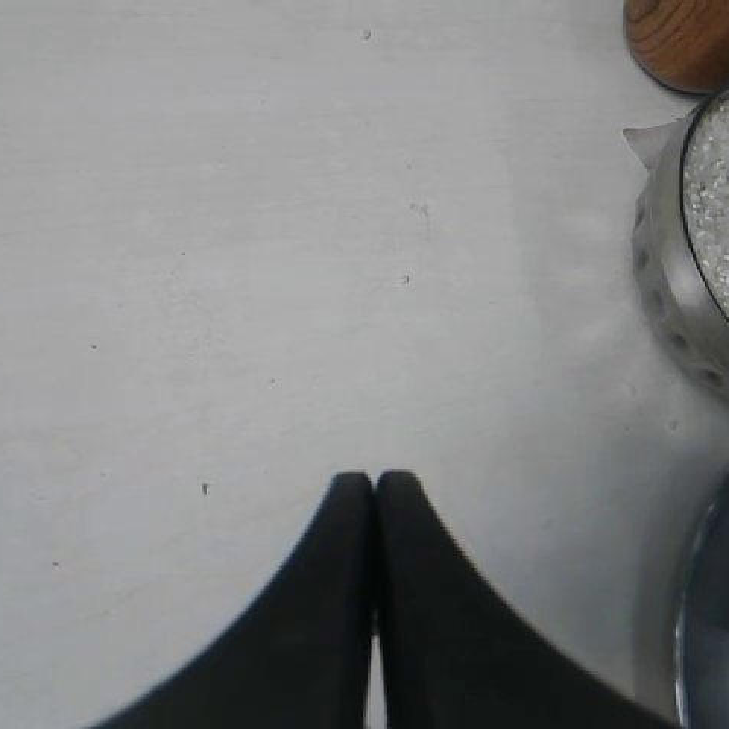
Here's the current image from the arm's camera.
Prompt: Find: distance between gripper tips and the bowl at column 673, row 304. In centimeters, please.
Response: 19.6

